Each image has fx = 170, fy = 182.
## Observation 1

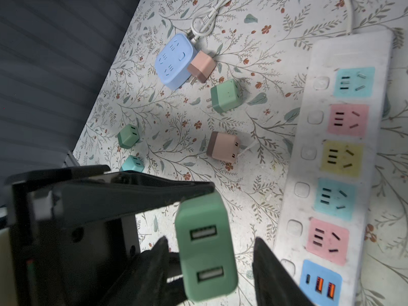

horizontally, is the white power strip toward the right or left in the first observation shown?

Right.

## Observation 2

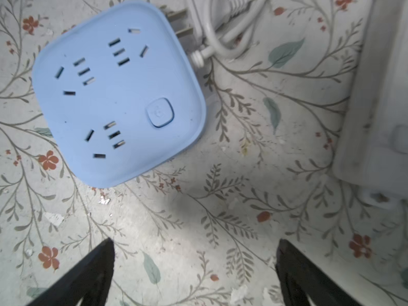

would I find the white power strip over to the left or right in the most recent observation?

Right.

